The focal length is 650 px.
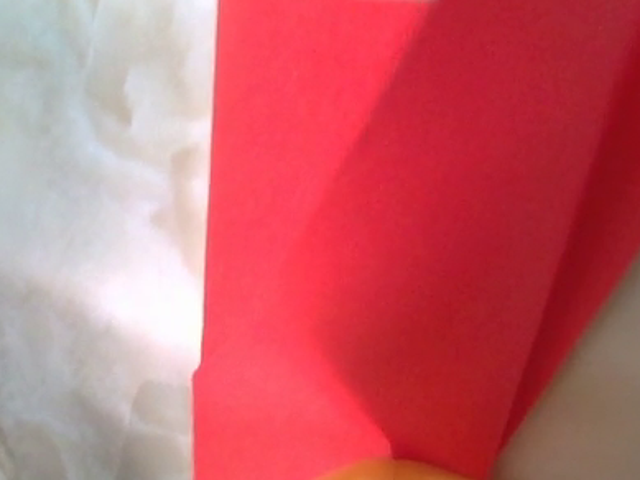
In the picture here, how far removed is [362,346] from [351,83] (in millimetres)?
34

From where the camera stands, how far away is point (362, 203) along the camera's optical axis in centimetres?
8.3

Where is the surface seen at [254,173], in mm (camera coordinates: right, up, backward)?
(-9, 10, -95)

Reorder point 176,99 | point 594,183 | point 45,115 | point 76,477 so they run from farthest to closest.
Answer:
point 76,477
point 45,115
point 176,99
point 594,183

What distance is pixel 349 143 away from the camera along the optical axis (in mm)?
82

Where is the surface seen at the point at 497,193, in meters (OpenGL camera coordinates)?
(0.020, 0.005, -0.070)

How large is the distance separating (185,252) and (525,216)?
0.211 ft

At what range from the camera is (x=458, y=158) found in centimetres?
7.2

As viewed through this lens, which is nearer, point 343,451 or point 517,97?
point 517,97

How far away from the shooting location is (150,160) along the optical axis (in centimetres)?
11.5

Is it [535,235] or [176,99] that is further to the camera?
[176,99]

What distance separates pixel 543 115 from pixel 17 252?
5.13 inches

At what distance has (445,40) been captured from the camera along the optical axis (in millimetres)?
71

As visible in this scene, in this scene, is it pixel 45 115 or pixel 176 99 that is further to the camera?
pixel 45 115

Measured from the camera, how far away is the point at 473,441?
8.0 cm

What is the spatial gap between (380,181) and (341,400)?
0.032m

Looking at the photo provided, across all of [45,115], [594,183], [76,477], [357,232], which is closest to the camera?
[594,183]

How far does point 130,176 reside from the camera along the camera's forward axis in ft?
0.393

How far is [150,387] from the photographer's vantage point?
5.12 inches

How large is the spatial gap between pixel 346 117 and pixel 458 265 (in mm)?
23

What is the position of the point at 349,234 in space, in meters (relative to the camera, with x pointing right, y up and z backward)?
(0.004, 0.001, -0.085)

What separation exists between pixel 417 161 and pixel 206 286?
4.7cm

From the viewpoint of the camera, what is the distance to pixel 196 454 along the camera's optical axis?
0.387 ft
